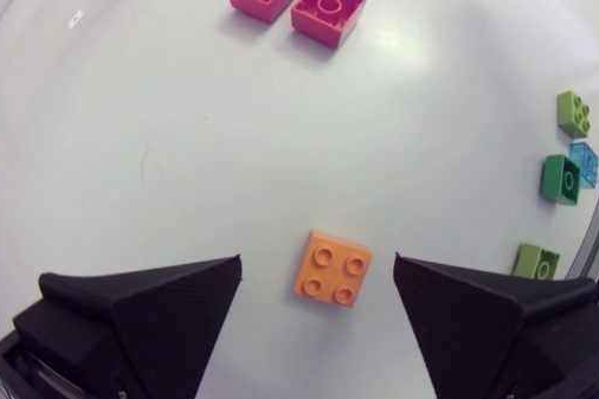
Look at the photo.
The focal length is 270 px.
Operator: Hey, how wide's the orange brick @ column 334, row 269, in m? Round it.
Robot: 0.03
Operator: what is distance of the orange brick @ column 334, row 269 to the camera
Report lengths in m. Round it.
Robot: 0.13
